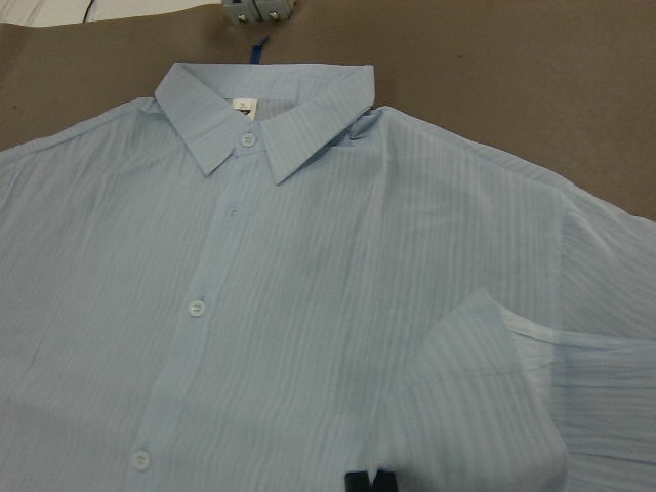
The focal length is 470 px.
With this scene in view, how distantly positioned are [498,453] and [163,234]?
11.85 inches

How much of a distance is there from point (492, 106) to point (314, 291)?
0.19 m

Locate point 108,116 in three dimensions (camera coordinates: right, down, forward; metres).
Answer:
(-0.216, -0.125, 0.463)

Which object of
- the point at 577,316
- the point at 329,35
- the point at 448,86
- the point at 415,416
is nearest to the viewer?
the point at 415,416

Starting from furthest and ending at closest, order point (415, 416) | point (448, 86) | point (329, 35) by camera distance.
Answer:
point (329, 35) > point (448, 86) > point (415, 416)

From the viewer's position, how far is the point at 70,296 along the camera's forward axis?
0.39m

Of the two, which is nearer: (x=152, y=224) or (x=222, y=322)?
(x=222, y=322)

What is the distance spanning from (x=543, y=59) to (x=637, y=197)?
130 mm

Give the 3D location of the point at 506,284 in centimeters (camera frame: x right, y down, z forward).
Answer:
(11.4, 2.6, 30.5)

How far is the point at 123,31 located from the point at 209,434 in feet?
1.42

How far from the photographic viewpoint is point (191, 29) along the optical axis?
48.3cm

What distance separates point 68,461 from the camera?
0.33 meters

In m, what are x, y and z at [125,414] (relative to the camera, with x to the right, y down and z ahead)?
(-0.144, 0.120, 0.334)

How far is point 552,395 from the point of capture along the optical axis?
0.892 feet

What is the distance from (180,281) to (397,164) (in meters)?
0.19

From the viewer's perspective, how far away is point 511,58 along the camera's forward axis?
37.1 cm

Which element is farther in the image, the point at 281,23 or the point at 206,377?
the point at 281,23

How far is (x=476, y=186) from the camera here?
0.34 meters

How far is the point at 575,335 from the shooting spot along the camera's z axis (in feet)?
0.93

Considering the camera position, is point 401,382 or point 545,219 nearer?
point 401,382

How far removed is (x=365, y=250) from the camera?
0.34 m

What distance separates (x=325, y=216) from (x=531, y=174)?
0.15 m

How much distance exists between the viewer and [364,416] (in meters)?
0.29
